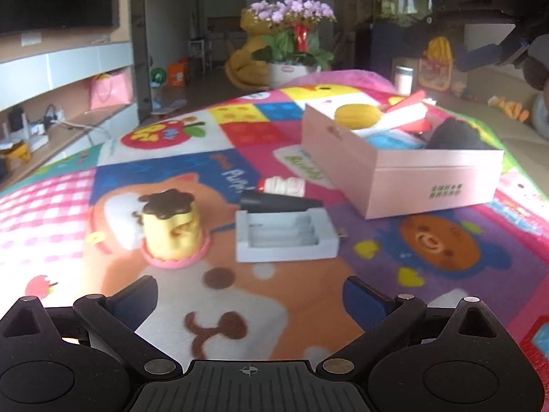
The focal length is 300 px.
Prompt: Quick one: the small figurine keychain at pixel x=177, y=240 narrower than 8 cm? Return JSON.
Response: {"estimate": true}

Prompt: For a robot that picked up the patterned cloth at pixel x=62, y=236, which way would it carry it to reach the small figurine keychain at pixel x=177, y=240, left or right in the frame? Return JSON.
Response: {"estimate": "right"}

